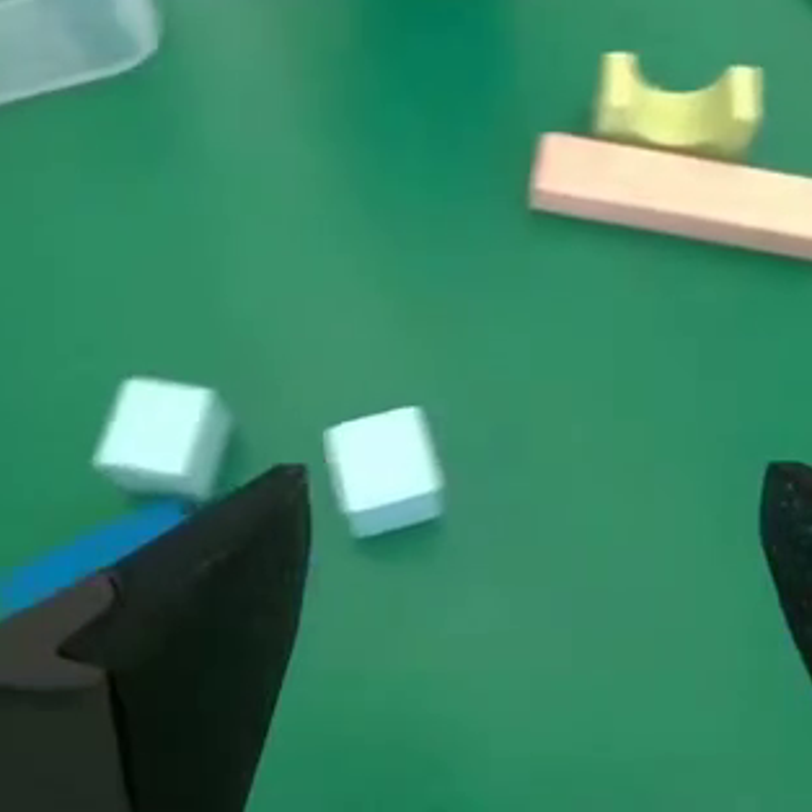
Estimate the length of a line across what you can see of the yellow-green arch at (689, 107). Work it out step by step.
True span ≈ 6.5 cm
Edge pixels: (595, 97), (762, 115)
Apparent span = sqrt((762 - 595)^2 + (115 - 97)^2) = 168 px
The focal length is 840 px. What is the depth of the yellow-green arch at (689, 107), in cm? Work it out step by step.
Distance from the camera = focal length * true span / apparent span = 840 * 6.5 / 168 = 32.5 cm
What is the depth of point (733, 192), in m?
0.325
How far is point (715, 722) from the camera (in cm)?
25.0
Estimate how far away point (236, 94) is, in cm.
36.6
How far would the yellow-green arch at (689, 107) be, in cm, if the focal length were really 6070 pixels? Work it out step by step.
Distance from the camera = focal length * true span / apparent span = 6070 * 6.5 / 168 = 234.9 cm
